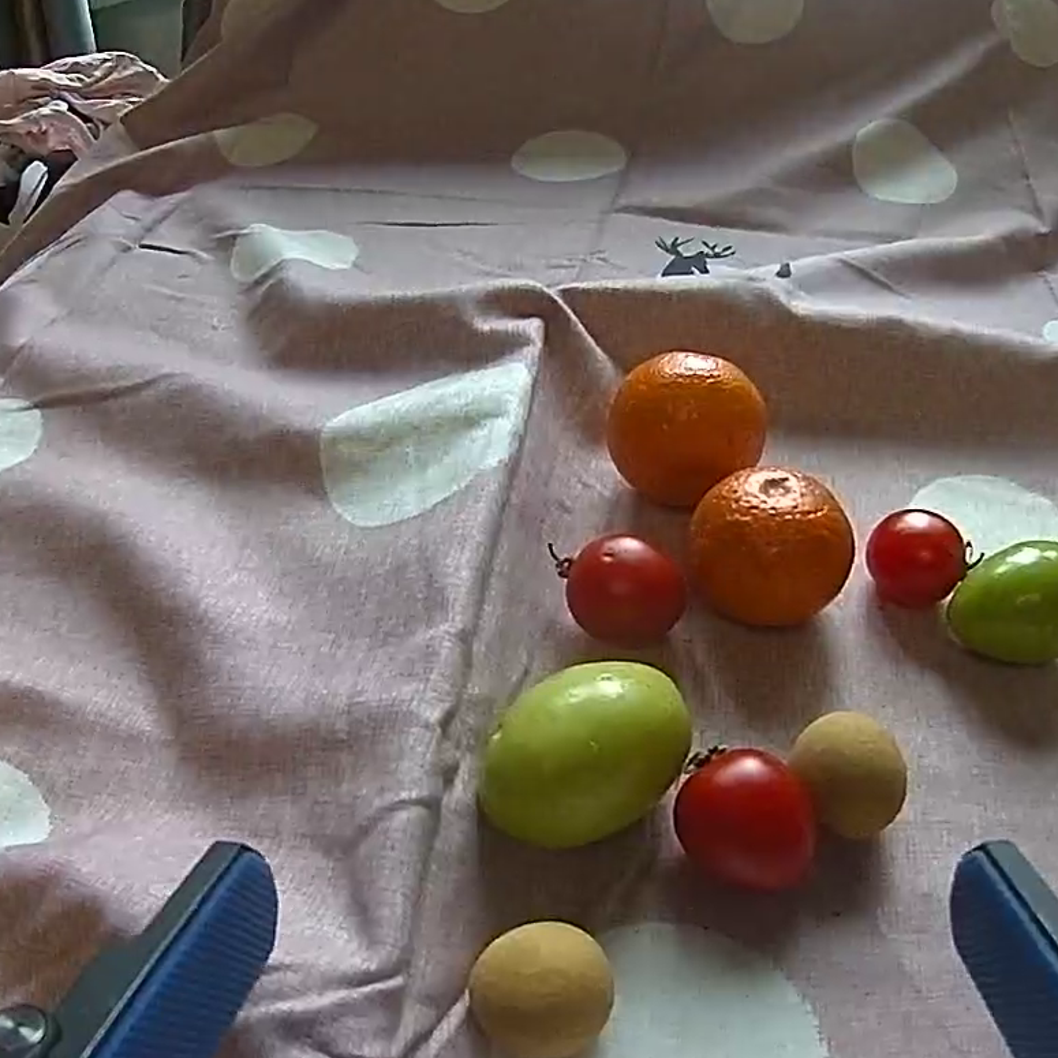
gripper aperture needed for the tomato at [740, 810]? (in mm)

29 millimetres

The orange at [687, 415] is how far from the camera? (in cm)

22.8 centimetres

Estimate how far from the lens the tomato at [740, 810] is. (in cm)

16.3 centimetres

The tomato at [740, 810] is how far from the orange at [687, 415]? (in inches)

4.5 inches

